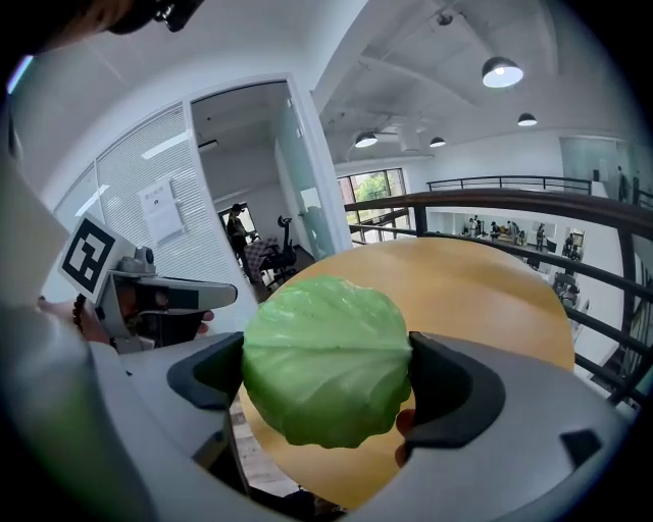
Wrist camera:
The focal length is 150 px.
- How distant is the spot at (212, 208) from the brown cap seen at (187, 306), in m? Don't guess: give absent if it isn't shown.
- absent
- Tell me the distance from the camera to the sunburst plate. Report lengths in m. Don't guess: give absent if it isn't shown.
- absent
